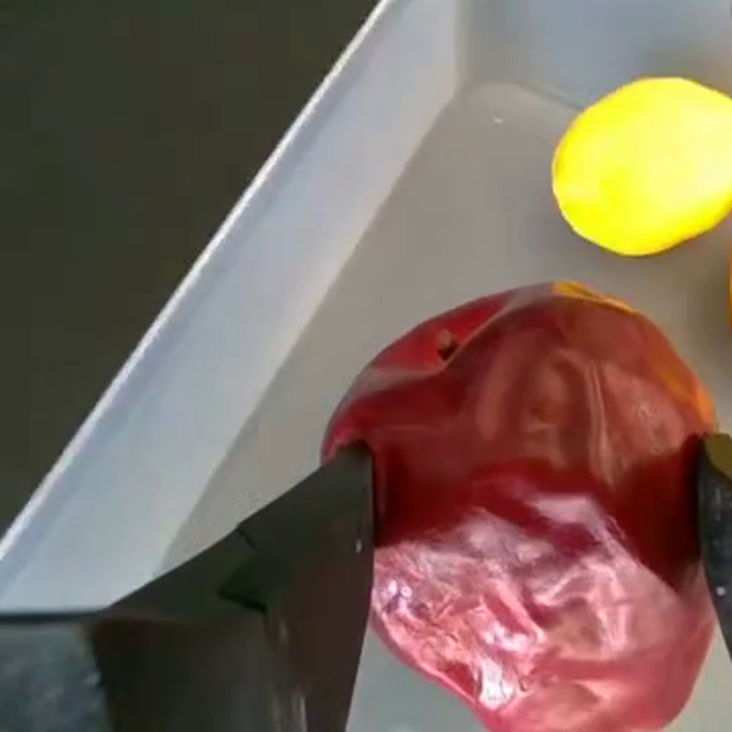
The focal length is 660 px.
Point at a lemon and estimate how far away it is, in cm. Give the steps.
Pixel: (659, 153)
Endpoints: (582, 236), (722, 95)
Apparent size = √((722 − 582)² + (236 − 95)²) = 199 px
Real size ≈ 5.7 cm
Depth = focal length × real size / apparent size = 660 × 5.7 / 199 = 18.9 cm
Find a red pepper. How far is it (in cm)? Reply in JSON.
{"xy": [527, 409], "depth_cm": 9.3}
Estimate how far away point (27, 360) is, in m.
0.216
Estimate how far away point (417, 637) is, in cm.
10.0
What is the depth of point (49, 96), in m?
0.249
